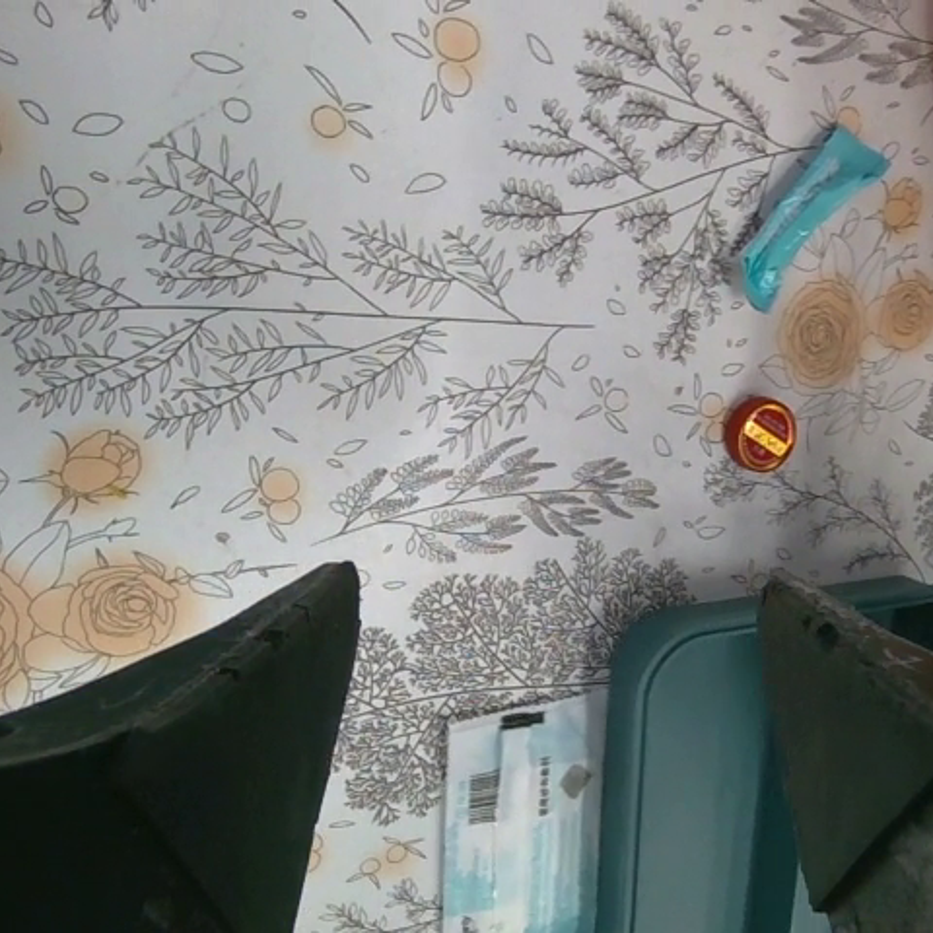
<question>I want a half-size crop that includes the small red cap located at (759,430). Which half do I discard, left or right?
A: left B: right</question>
<answer>A</answer>
<question>If the photo were a map with north at the top, would the white-and-teal packet located at (521,817) be south of the small red cap located at (759,430)?
A: yes B: no</question>
<answer>A</answer>
<question>Listing the teal packet located at (811,208) and the white-and-teal packet located at (521,817) by position from left to right, someone accidentally reversed the order. Which ended up first, the white-and-teal packet located at (521,817) or the teal packet located at (811,208)?
A: the white-and-teal packet B: the teal packet</question>
<answer>B</answer>
<question>If you rotated the image a half turn, which side of the white-and-teal packet located at (521,817) would the teal packet located at (811,208) be on, right or left?
A: right B: left</question>
<answer>B</answer>
<question>Which side of the small red cap located at (759,430) is its far side from the gripper, right or left, as the camera sees it?
A: right B: left</question>
<answer>A</answer>
